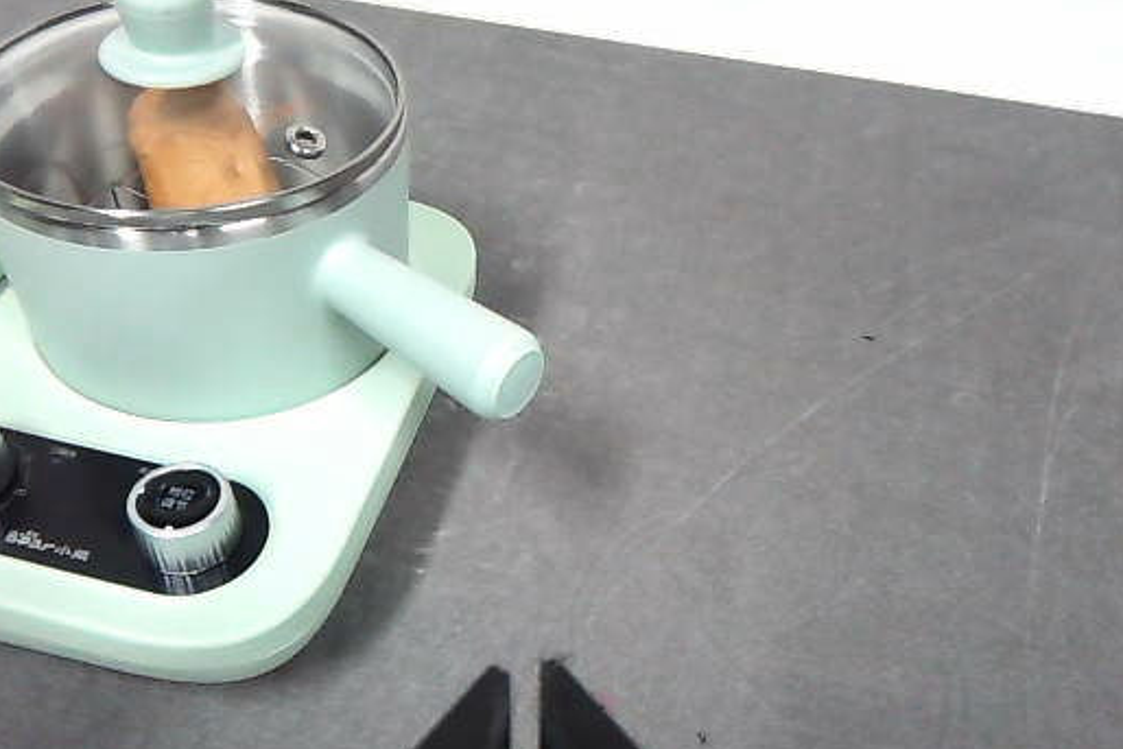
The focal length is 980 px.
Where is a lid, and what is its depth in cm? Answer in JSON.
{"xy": [178, 77], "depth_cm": 33.1}
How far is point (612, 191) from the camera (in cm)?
59.1
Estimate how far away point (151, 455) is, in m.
0.360
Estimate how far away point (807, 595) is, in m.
0.400
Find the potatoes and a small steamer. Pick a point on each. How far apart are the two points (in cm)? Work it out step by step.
Potatoes: at (199, 153), depth ≈ 34.9 cm
Small steamer: at (199, 269), depth ≈ 32.1 cm
Gap in the image plane ≈ 4.7 cm
Depth gap = 34.9 − 32.1 = 2.8 cm
Straight-line distance = √(gap in the image plane² + depth gap²) = √(4.7² + 2.8²) = 5.5 cm
